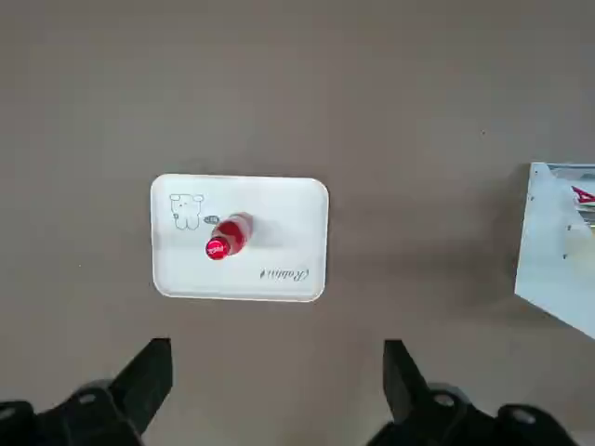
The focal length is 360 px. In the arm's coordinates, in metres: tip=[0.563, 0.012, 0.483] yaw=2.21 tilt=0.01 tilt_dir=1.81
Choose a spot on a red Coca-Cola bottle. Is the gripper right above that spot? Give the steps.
Red Coca-Cola bottle: at (230, 236)
Spot straight below the gripper: (297, 221)
Error right in the image ≈ -0.090 m
Error up in the image ≈ -0.003 m
Image right, in the arm's axes = (cos(yaw), sin(yaw)) = (cos(2.21), sin(2.21)) = (-0.597, 0.803)
Image up, in the arm's axes = (-sin(yaw), cos(yaw)) = (-0.803, -0.597)
Move = error right · image right + error up · image up = -0.090 · (-0.597, 0.803) + (-0.003) · (-0.803, -0.597) = (0.056, -0.070) m
Target = tip + move = (0.563, 0.012) + (0.056, -0.070) = (0.619, -0.058) m
Distance to move = √(0.056² + (-0.070)²) = 0.090 m
Lined up (within 0.02 m)? 0.090 ≥ 0.02, so no
